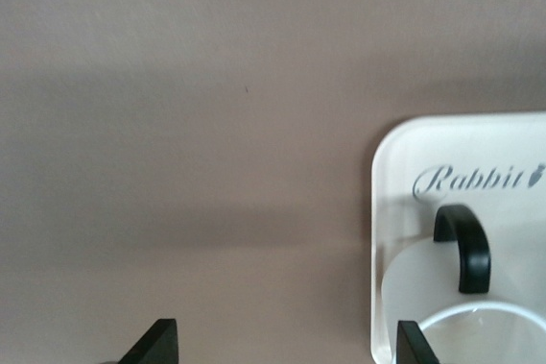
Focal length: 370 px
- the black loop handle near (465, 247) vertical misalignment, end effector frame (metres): up by 0.034
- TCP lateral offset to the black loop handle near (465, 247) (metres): right by 0.094
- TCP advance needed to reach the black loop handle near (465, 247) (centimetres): 3.8
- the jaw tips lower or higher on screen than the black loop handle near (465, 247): lower
